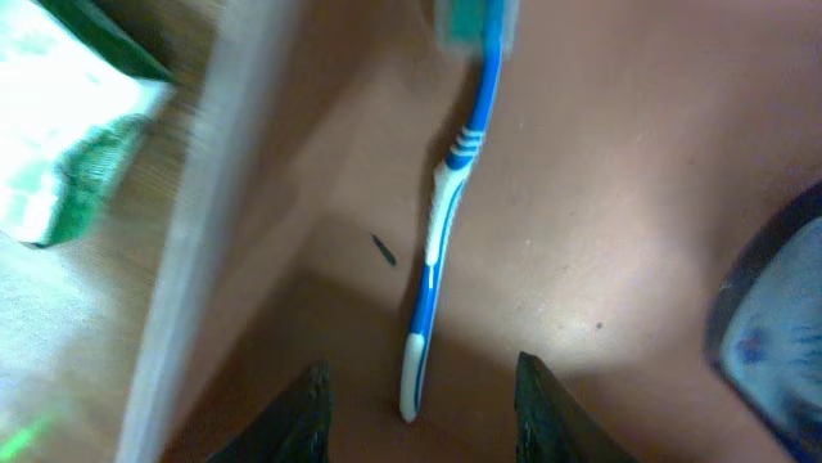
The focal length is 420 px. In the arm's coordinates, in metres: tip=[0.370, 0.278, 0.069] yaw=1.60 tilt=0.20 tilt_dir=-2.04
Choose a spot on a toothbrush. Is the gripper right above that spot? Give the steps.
Toothbrush: pixel (452, 174)
Spot straight below the gripper: (442, 256)
Error right in the picture ≈ 0.003 m
Error up in the picture ≈ 0.034 m
Picture right, in the arm's axes = (cos(yaw), sin(yaw)) = (cos(1.60), sin(1.60)) = (-0.029, 1.000)
Picture up, in the arm's axes = (-sin(yaw), cos(yaw)) = (-1.000, -0.029)
Move = error right × picture right + error up × picture up = 0.003 × (-0.029, 1.000) + 0.034 × (-1.000, -0.029) = (-0.034, 0.002) m
Goal = tip + move = (0.370, 0.278) + (-0.034, 0.002) = (0.336, 0.280) m
Length of the move = √((-0.034)² + 0.002²) = 0.034 m
Lined up (within 0.02 m)? 0.034 ≥ 0.02, so no
